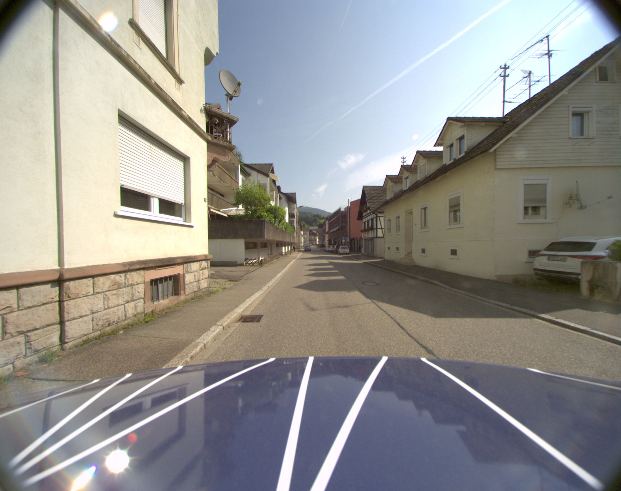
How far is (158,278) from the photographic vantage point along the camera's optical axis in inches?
179

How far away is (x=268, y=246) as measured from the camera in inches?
995

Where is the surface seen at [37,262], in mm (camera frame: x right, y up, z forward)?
(-3331, -175, 2648)

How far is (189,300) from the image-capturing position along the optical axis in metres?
5.61

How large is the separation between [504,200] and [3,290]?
12567 mm

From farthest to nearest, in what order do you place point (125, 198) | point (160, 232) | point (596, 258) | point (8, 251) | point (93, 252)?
point (596, 258) > point (160, 232) > point (125, 198) > point (93, 252) > point (8, 251)

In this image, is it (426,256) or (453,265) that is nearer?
(453,265)

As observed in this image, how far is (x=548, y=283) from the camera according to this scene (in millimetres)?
7687

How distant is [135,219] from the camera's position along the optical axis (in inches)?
167

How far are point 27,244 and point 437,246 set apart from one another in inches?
563

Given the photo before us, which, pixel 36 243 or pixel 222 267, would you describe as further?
pixel 222 267

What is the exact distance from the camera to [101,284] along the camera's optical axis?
326 centimetres

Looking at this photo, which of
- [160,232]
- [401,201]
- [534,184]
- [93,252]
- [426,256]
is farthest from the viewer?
[401,201]

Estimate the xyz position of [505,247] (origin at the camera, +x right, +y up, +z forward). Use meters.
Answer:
(7.48, 0.04, 8.42)

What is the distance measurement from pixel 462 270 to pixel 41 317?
12986 millimetres

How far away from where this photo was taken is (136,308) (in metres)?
3.96

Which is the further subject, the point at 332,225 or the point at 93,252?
the point at 332,225

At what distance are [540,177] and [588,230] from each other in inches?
110

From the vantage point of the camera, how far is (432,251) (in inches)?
509

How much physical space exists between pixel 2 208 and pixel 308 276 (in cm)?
1005

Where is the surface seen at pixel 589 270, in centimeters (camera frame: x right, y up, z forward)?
(710, -57, 556)

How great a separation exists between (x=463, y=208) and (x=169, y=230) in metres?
11.7

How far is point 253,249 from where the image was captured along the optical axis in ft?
62.2
